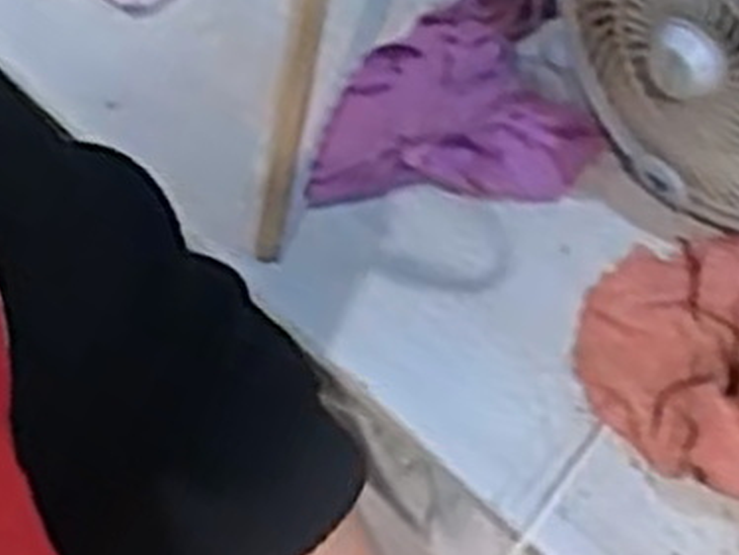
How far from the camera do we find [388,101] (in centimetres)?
81.4

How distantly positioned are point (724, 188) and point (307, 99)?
0.856ft

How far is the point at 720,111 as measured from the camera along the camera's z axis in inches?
26.19

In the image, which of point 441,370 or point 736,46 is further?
point 441,370

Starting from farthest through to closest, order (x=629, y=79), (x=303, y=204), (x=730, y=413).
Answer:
(x=303, y=204)
(x=629, y=79)
(x=730, y=413)

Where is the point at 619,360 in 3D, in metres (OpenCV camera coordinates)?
(0.127, 0.042, 0.718)

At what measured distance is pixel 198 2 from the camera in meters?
0.91

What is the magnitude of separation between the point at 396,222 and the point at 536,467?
6.72 inches

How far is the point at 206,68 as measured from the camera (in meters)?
0.86

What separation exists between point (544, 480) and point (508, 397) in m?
0.05

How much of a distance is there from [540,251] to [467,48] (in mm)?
131

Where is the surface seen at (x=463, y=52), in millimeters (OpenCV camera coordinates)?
(54, -129, 809)

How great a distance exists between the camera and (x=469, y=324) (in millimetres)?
746

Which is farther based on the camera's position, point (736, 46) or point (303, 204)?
point (303, 204)

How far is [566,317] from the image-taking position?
2.429 feet

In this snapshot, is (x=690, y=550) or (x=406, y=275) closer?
(x=690, y=550)

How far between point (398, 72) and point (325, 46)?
0.205ft

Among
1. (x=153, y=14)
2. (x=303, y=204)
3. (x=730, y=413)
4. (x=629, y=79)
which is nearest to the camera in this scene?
(x=730, y=413)

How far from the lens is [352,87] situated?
0.84 meters

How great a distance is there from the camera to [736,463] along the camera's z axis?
633 mm

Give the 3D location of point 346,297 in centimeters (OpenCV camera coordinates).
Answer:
(-1.2, 1.0, 76.1)

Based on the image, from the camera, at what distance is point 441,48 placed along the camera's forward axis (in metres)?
0.82

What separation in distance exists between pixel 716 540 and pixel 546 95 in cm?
26.5
